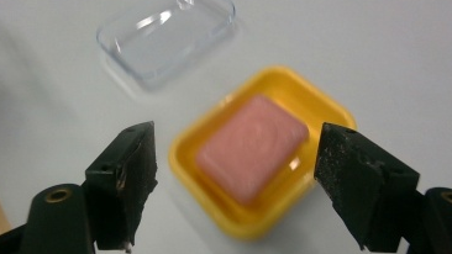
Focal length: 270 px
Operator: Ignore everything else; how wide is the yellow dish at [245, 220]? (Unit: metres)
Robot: Roughly 0.128 m.
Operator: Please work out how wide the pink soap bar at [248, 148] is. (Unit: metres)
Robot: Roughly 0.051 m.
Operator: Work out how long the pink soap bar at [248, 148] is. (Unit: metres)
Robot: Roughly 0.075 m.
